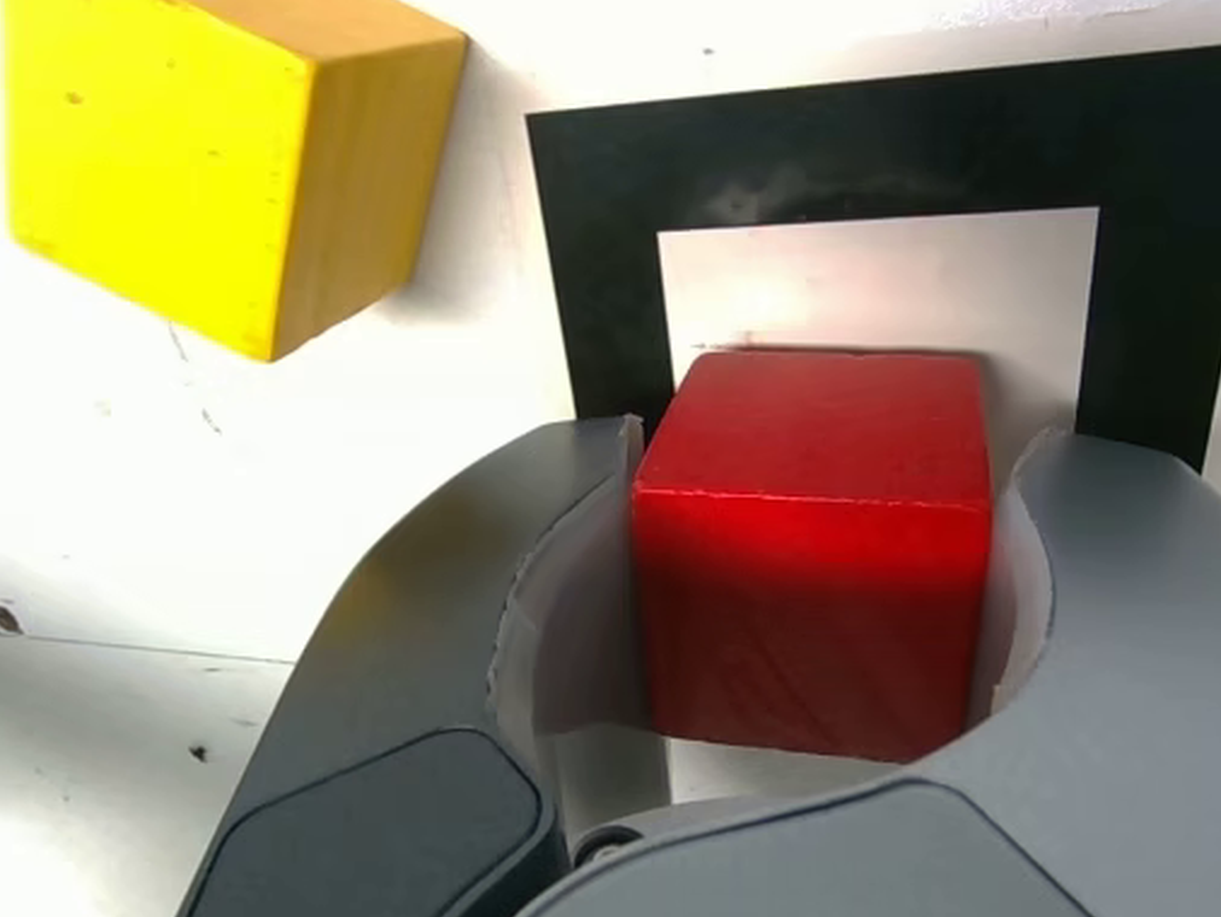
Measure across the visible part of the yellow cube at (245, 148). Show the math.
Actual size ≈ 5.7 cm
Opposite edges: (6, 148), (445, 148)
Size in the image = 445 − 6 = 439 px
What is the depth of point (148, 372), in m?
0.183
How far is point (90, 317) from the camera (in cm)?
18.0
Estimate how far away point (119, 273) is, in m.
0.123
